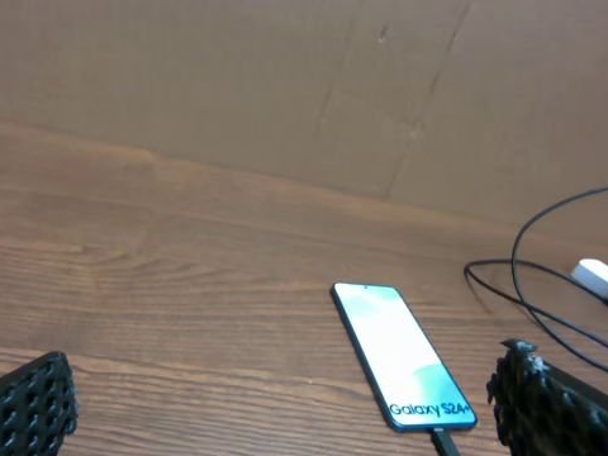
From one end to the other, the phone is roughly 0.151 m.
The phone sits 0.314 m from the camera.
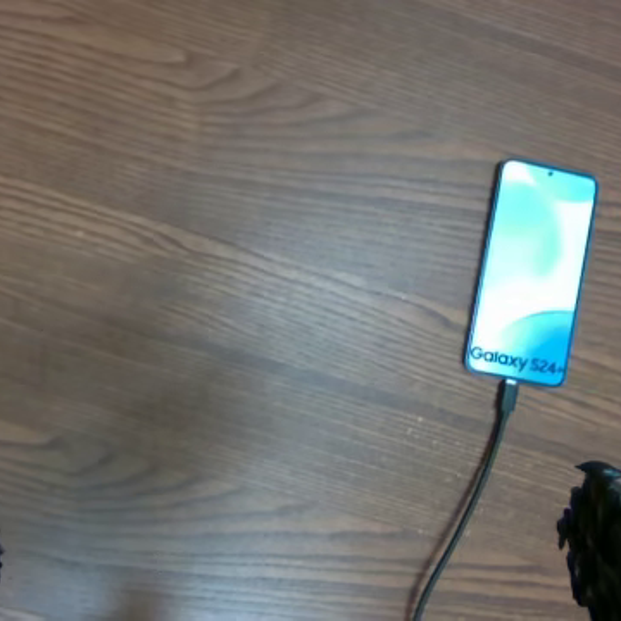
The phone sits 0.404 m from the camera.
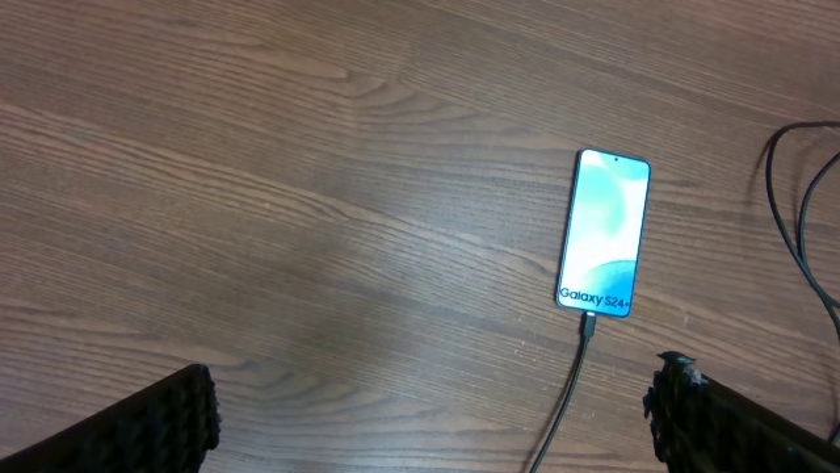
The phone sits 0.411 m from the camera.
